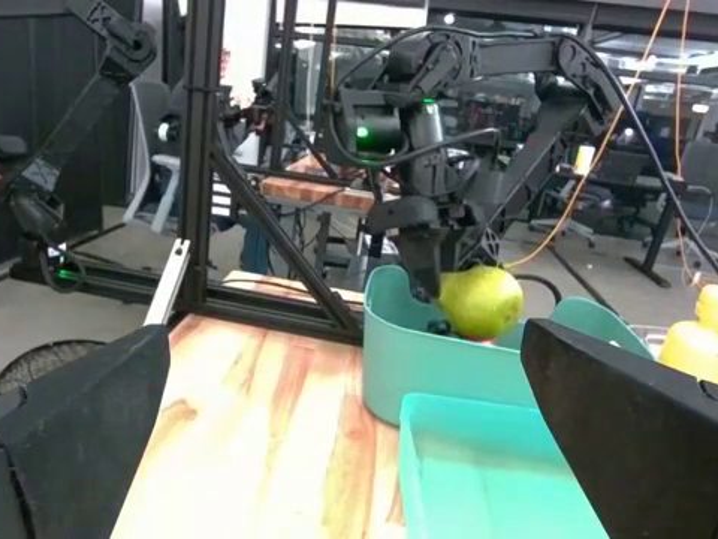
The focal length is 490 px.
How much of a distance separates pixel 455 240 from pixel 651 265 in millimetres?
4271

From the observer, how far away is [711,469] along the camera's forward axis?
69 mm

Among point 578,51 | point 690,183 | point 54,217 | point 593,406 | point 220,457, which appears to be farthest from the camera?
point 690,183

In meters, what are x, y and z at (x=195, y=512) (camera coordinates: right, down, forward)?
(-0.126, 0.187, 0.361)

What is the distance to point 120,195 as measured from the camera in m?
3.547

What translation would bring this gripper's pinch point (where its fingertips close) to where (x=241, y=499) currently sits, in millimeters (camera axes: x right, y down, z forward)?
(-94, 167, 273)

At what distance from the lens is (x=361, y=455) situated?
17.96 inches

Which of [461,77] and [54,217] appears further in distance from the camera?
[54,217]

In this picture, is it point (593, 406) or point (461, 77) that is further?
point (461, 77)

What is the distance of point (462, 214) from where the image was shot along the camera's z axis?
51.9 cm

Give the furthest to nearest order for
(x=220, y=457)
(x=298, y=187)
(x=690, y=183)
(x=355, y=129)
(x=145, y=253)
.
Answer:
(x=690, y=183)
(x=145, y=253)
(x=298, y=187)
(x=355, y=129)
(x=220, y=457)

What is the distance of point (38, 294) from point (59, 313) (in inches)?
10.53

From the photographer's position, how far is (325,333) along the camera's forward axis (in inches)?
25.87

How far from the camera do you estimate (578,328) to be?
0.597 meters

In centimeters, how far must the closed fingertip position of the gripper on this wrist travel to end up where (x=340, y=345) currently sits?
55.3

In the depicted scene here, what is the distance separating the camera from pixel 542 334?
10.5 centimetres

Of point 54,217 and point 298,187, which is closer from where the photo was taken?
point 54,217

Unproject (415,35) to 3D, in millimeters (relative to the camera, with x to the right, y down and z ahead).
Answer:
(57, -241, 503)

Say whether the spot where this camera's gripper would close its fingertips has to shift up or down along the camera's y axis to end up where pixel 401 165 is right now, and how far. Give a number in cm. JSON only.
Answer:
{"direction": "up", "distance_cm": 12.4}

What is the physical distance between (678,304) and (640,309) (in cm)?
42.8

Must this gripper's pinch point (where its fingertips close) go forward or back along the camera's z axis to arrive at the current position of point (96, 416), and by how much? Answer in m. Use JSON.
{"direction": "back", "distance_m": 0.037}

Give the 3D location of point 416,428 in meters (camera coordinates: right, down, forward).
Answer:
(0.052, 0.146, 0.454)

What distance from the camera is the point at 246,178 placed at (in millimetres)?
608

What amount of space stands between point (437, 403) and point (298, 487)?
0.466 ft

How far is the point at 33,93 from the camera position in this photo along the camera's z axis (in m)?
2.541

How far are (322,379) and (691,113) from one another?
499.9 cm

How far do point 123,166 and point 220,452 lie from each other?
3.667m
